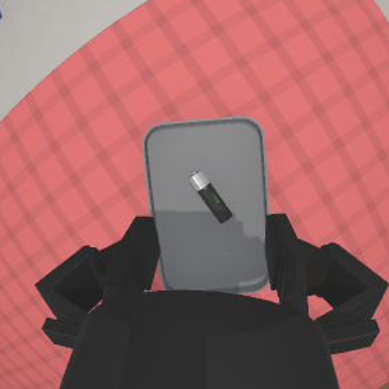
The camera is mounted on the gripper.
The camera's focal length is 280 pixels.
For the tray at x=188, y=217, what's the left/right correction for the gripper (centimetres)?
left by 2.8 centimetres
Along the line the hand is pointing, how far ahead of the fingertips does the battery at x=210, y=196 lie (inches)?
4.0 inches
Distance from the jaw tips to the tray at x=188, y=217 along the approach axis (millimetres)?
107 millimetres
